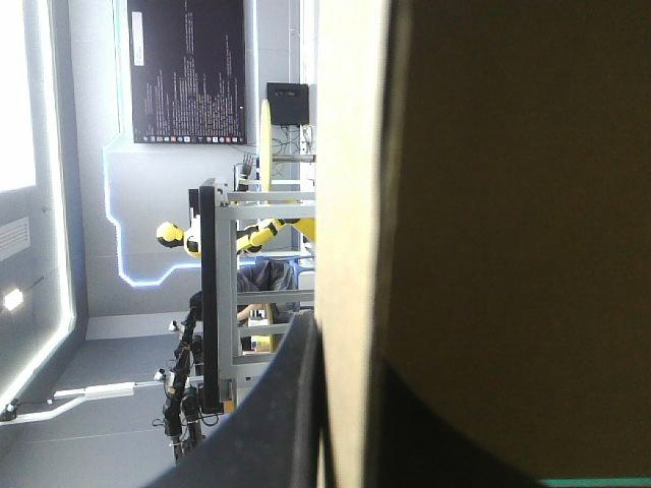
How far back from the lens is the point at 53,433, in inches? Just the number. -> 132.5
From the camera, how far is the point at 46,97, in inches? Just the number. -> 157.8
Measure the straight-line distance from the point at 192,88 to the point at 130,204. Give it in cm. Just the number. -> 113.9
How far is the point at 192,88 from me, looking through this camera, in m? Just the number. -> 4.323
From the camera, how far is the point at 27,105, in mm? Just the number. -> 3922
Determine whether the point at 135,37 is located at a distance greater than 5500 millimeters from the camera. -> no
